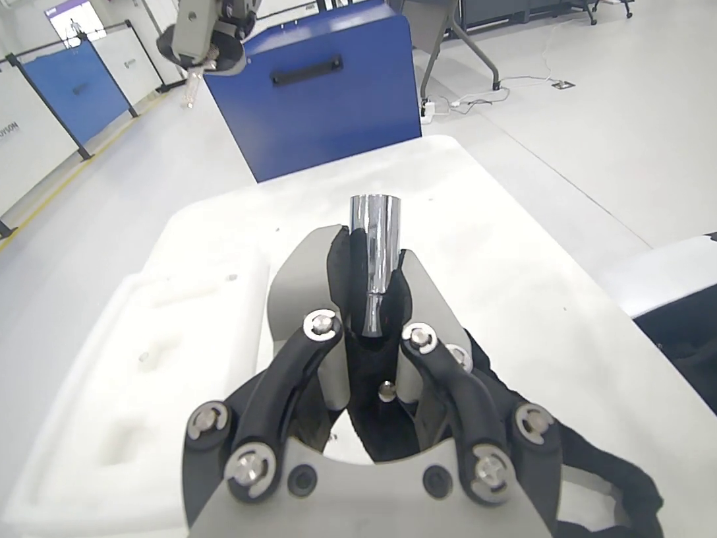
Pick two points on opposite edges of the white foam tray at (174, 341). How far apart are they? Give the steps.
Actual size: about 28.7 cm
Edges: (86, 534), (208, 268)
Size in the image = sqrt((208 - 86)^2 + (534 - 268)^2) = 293 px
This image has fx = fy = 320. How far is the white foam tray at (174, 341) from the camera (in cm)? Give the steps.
Depth = focal length * actual size / size in the image = 320 * 28.7 / 293 = 31.3 cm
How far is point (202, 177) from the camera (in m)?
2.309
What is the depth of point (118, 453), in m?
0.259
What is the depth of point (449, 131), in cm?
205.5
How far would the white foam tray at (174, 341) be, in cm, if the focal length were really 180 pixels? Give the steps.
Depth = focal length * actual size / size in the image = 180 * 28.7 / 293 = 17.6 cm
